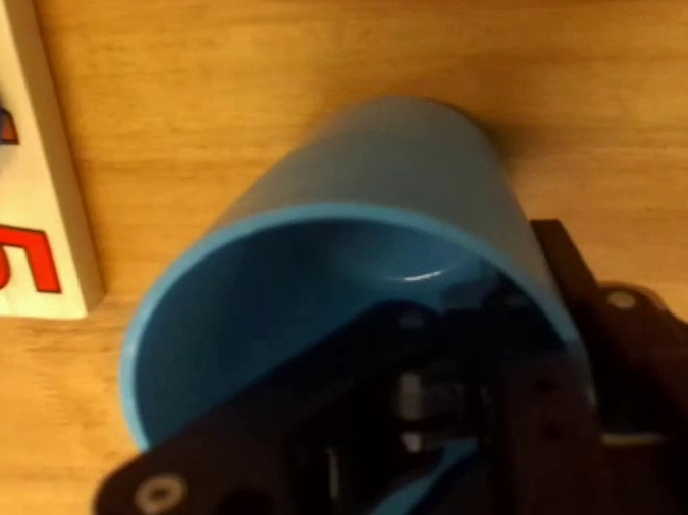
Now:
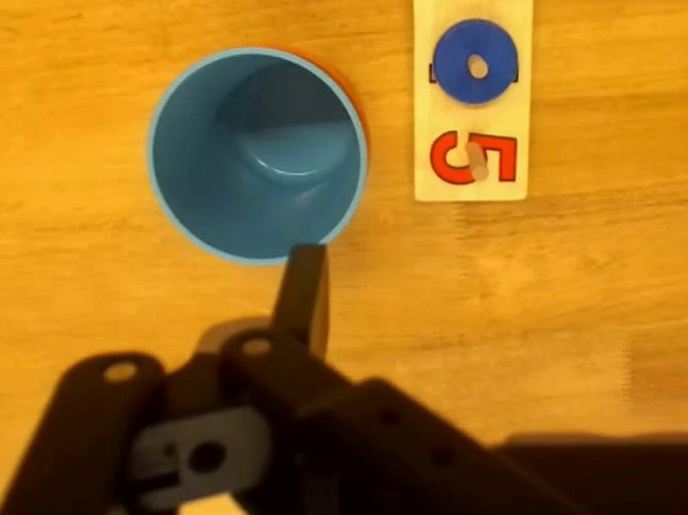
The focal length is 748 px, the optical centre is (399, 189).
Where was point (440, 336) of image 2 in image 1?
[43, 466]
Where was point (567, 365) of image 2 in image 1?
hidden
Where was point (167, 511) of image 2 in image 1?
on the gripper
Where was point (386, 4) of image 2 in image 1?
out of view
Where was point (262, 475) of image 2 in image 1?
on the gripper
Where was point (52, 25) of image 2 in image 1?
out of view
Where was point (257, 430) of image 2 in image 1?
on the gripper
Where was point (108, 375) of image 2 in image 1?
on the gripper
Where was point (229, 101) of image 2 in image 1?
out of view
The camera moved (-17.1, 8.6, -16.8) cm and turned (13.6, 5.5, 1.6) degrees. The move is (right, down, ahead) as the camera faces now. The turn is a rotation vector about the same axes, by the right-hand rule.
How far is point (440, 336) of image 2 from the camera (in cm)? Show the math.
Match in image 1: (43, 466)
Lens distortion: small
Corrected for the turn = (43, 466) rotated by (-13.6, -5.5, -1.6) degrees = (-95, 730)
Disparity in x = -95 − 440 = -535 px
Pixels from centre = -95 − 399 = -494 px
Depth = (focal length × move right − pixels from centre × move ahead) ÷ disparity = (748 × (-17.1) − (-494) × (-16.8)) ÷ (-535) = (-12790.8 − 8299.2) ÷ (-535) = -21090 ÷ (-535) = 39.4 cm
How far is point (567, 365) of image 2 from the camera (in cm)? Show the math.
Match in image 1: hidden, so can't triangulate
Estimated depth ≈ 39.7 cm
